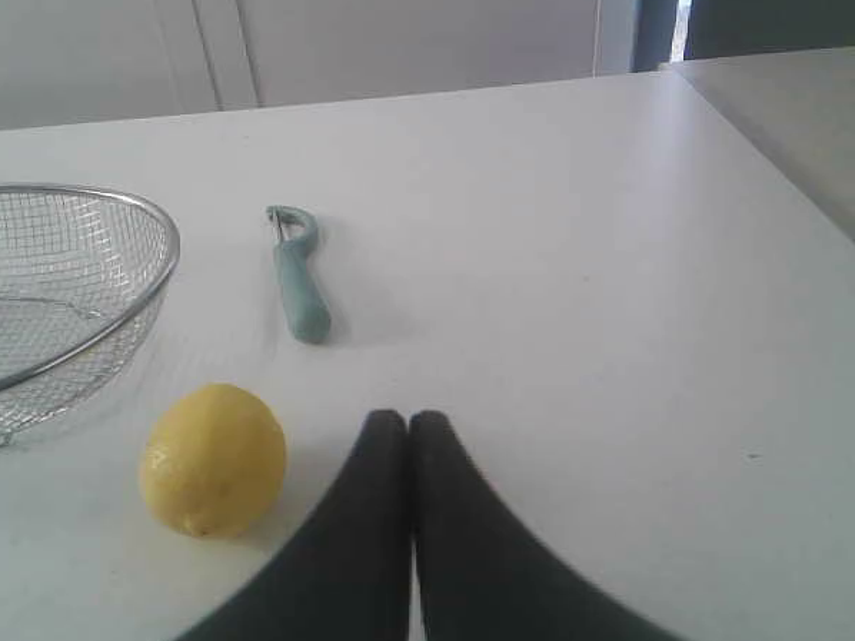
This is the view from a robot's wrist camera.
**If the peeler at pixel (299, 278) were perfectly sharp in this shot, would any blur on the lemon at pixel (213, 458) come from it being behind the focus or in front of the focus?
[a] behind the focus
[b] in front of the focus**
[b] in front of the focus

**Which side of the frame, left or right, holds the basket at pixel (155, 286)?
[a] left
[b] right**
[a] left

